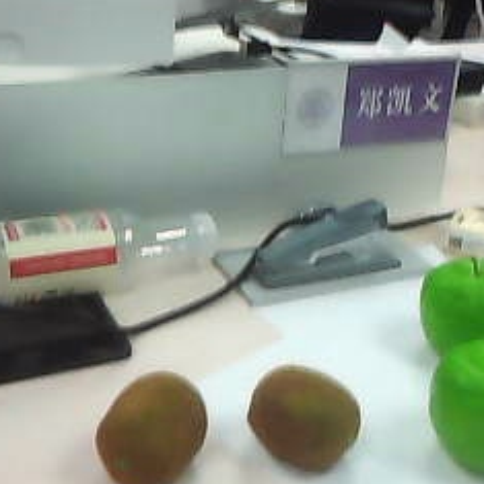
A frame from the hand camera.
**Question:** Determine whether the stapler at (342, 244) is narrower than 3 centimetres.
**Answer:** nope

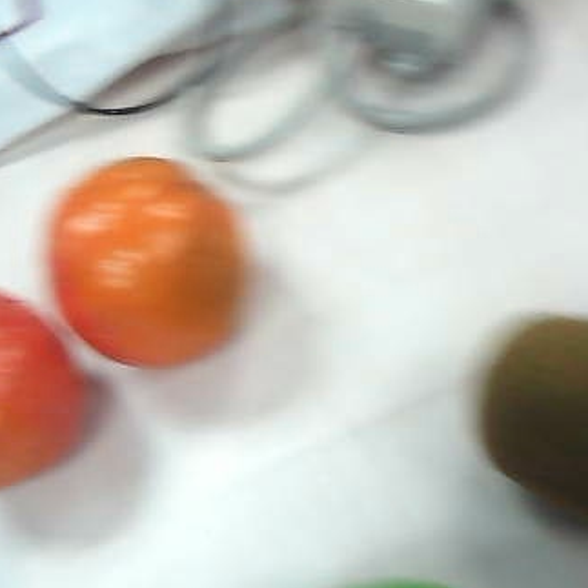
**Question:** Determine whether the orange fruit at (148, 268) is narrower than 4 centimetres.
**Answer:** nope

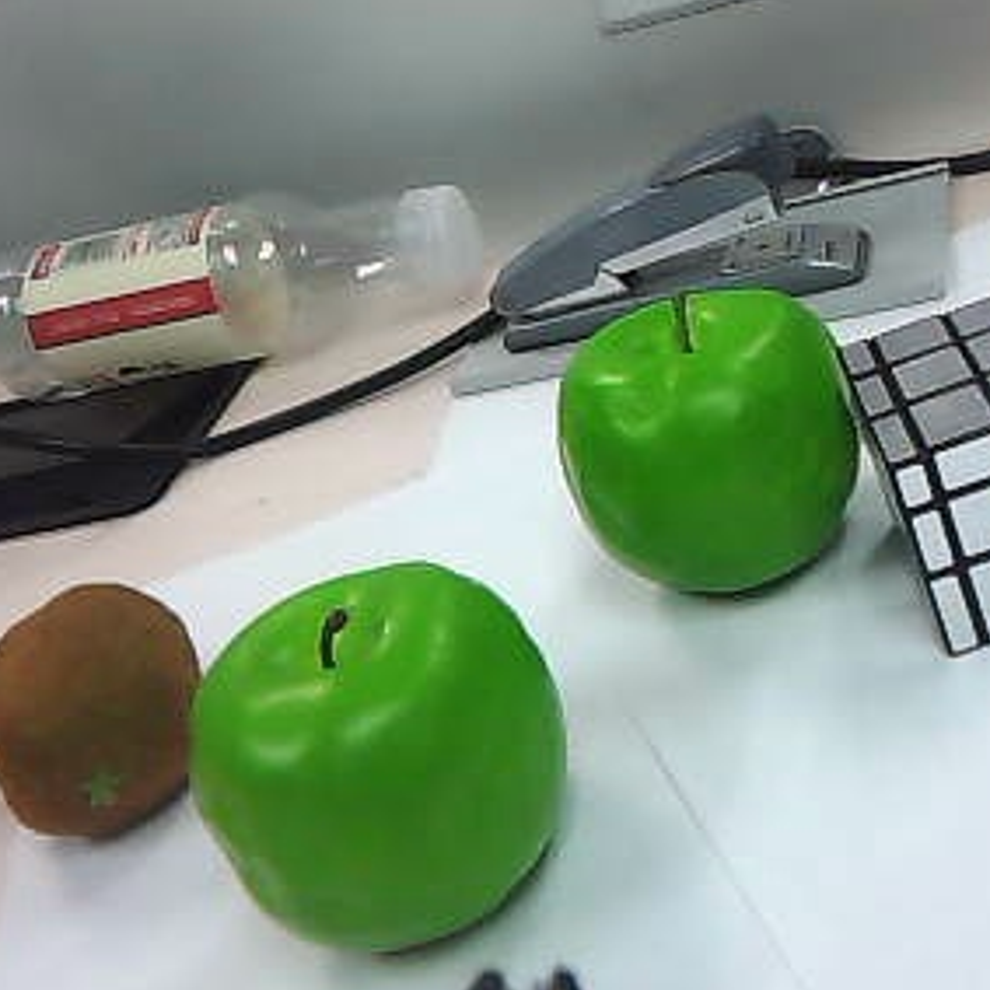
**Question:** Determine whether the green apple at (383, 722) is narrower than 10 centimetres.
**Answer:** yep

